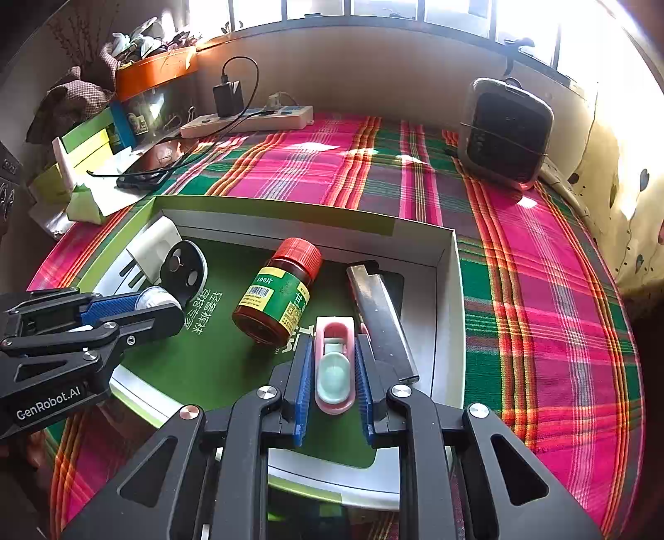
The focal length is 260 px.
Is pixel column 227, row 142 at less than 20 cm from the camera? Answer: no
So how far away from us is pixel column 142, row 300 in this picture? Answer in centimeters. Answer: ~12.0 cm
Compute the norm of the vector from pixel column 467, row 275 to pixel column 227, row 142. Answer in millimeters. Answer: ~382 mm
